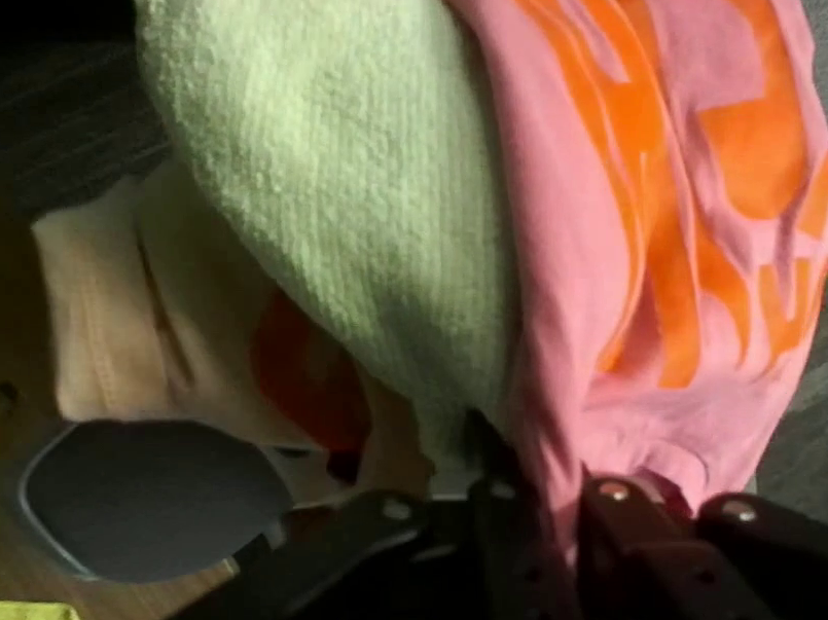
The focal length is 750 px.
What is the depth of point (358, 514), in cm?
11.9
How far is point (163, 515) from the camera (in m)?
0.24
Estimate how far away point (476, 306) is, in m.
0.13
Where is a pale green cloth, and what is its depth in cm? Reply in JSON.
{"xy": [318, 83], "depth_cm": 13.1}
